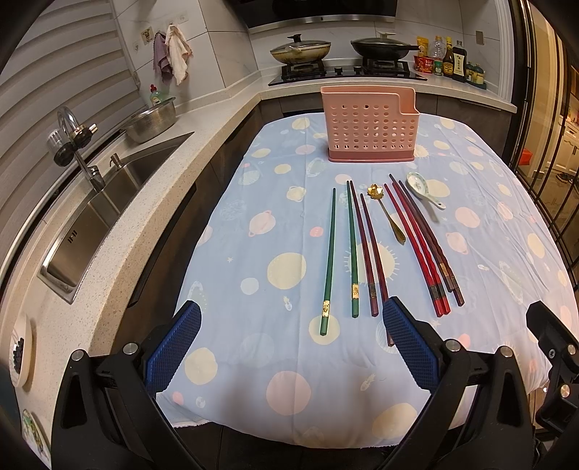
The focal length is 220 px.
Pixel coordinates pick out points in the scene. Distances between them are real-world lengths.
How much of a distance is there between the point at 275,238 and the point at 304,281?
83 millimetres

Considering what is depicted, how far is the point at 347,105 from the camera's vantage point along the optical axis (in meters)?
0.33

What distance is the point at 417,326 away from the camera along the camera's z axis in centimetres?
7.8

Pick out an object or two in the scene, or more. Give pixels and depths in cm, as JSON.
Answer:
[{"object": "whole sink", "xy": [108, 202], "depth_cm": 59.0}, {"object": "table", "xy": [253, 361], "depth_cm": 21.1}]

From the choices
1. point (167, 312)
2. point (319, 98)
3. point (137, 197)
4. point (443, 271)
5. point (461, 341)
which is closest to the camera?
point (461, 341)

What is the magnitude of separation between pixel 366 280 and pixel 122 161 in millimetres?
929

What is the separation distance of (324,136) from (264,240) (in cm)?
33.2

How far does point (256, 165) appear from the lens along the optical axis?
46.4cm

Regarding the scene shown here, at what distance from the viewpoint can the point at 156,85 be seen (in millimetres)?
747

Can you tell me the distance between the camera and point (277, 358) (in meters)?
0.21

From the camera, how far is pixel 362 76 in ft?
2.51

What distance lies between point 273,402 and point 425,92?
3.561 ft

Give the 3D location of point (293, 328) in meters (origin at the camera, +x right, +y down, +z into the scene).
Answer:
(0.003, 0.103, 0.230)

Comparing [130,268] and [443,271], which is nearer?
[443,271]

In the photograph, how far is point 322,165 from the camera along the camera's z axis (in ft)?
1.38

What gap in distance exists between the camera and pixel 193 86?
0.79 meters

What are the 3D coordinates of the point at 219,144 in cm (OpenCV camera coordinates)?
(-18.8, -23.9, 53.8)

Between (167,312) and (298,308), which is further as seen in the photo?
(167,312)
